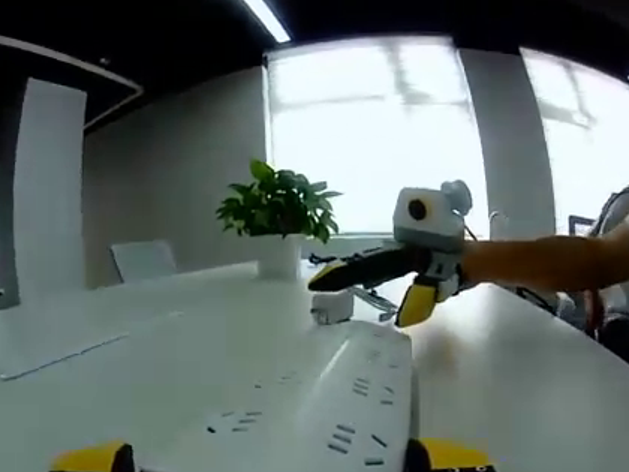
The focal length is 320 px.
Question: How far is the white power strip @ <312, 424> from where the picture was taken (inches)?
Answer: roughly 4.0 in

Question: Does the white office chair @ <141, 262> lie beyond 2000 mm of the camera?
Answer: no

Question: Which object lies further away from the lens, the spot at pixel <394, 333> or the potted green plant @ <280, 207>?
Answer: the potted green plant @ <280, 207>

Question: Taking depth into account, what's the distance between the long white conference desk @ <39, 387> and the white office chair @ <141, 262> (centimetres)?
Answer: roughly 131.0 cm

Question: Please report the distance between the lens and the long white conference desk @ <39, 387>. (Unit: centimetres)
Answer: roughly 15.4 cm

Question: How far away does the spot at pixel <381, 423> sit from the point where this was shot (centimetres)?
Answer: roughly 11.0 cm

